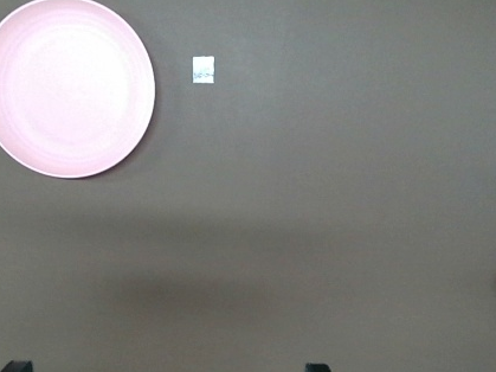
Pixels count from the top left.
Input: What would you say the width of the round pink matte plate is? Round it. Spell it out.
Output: eight inches
